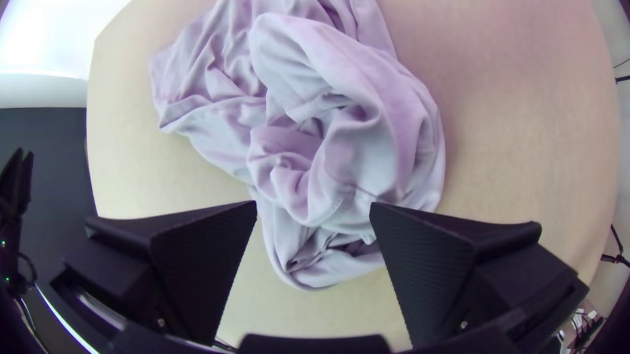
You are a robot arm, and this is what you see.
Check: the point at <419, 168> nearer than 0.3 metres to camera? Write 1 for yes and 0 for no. 1
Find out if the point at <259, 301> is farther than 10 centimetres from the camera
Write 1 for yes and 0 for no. 1
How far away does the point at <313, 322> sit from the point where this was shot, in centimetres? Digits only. 24
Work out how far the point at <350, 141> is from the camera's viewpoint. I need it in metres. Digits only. 0.13
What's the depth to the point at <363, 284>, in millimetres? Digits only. 216
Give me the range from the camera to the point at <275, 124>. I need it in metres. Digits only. 0.20
